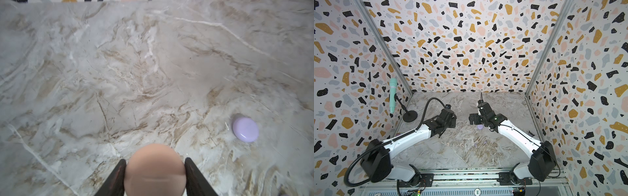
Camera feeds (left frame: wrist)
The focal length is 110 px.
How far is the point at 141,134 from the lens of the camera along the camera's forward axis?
23.6cm

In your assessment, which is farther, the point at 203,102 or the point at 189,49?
the point at 189,49

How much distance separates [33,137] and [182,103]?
1.050ft

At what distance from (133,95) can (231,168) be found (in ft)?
0.828

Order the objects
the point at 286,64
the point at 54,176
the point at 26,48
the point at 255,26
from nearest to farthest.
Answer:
the point at 54,176 < the point at 26,48 < the point at 286,64 < the point at 255,26

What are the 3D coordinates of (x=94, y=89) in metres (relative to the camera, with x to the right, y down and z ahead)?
(-0.143, -0.030, 0.259)

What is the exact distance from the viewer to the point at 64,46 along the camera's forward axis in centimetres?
29.0

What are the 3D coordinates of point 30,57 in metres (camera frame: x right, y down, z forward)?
(-0.312, -0.109, 0.276)

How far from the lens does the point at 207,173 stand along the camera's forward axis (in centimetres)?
22.0

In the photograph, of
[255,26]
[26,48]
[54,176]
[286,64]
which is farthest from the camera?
[255,26]

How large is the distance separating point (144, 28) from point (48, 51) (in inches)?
10.13

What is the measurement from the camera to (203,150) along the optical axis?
232 millimetres

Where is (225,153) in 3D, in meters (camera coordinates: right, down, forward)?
(0.150, 0.100, 0.233)

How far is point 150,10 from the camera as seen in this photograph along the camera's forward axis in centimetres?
34.3

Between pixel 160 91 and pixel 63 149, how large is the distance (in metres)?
0.229

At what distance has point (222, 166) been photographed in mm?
225

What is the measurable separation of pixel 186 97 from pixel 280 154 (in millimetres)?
227

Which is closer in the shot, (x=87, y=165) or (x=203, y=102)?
(x=87, y=165)

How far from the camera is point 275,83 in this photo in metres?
0.289

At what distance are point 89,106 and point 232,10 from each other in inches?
20.06

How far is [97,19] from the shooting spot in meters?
0.321

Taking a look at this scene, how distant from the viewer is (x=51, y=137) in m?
0.226
